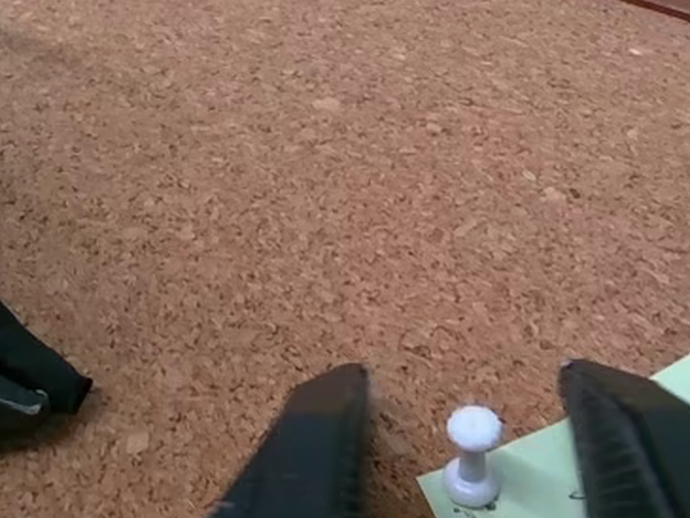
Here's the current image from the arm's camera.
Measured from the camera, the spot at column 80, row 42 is 18.5 centimetres away.
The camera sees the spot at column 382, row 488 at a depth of 9.6 centimetres.
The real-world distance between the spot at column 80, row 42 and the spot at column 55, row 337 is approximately 9.4 centimetres.
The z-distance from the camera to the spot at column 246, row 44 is 18.1 centimetres.
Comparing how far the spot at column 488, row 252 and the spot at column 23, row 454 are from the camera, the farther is the spot at column 488, row 252.
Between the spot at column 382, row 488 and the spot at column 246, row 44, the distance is 12.0 centimetres.
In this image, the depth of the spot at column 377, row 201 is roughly 13.8 centimetres.
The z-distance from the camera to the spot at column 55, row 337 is 11.9 centimetres.
